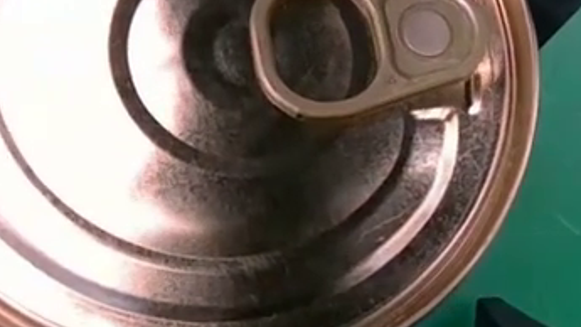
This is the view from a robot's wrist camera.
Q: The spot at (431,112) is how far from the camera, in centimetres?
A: 8.5 cm
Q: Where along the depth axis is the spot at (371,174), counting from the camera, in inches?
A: 3.4 in
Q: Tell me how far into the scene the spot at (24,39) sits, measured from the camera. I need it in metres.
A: 0.091 m
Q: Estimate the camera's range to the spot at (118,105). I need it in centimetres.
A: 9.1 cm
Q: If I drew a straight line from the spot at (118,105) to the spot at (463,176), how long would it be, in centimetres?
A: 5.5 cm
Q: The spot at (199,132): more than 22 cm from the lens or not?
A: no
